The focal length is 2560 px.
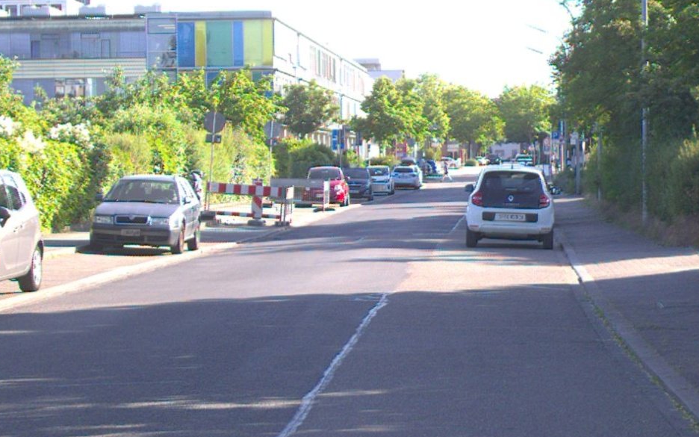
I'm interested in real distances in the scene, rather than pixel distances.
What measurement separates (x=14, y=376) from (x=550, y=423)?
492 centimetres

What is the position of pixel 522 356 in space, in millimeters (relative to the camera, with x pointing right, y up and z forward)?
(1293, -1023, 19090)

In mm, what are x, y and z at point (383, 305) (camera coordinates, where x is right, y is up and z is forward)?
(344, -863, 25673)

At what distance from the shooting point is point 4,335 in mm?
22262

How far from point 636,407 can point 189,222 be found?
32819mm

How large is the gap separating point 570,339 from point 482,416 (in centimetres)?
598

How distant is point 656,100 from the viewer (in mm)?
61601

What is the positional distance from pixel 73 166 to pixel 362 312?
29.6 m

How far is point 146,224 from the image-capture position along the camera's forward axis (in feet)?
156

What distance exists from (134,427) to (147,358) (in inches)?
189

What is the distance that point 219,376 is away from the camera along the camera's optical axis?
57.8ft

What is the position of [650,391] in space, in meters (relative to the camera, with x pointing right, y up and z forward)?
(1.92, -1.10, 16.32)

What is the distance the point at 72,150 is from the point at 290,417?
39028 mm

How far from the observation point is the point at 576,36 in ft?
211

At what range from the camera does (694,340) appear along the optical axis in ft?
66.3

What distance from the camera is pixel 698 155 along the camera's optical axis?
4496 cm

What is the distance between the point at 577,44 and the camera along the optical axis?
6446 centimetres

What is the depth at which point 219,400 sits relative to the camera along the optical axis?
15.9m
